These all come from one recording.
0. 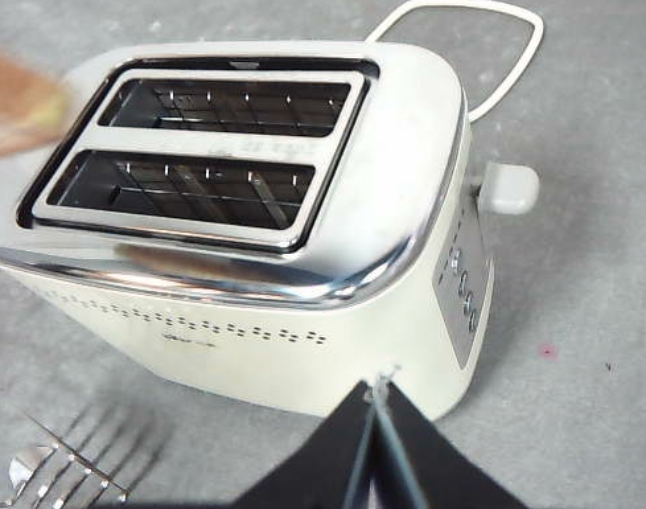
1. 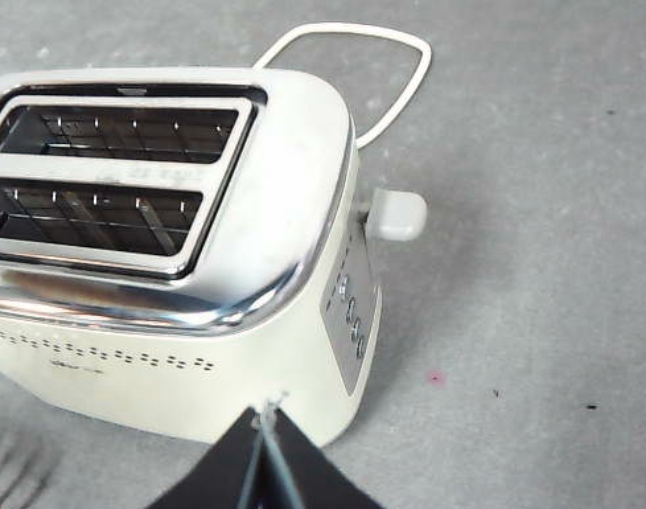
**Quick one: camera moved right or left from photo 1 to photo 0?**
left

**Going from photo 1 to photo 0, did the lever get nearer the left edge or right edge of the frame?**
right edge

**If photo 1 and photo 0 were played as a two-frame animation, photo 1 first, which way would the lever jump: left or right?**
right

